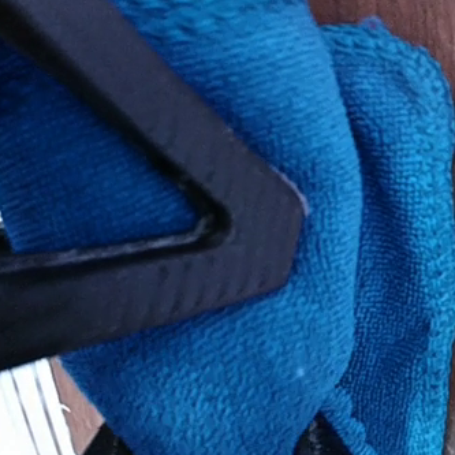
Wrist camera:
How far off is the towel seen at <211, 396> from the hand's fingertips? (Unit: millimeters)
31 millimeters
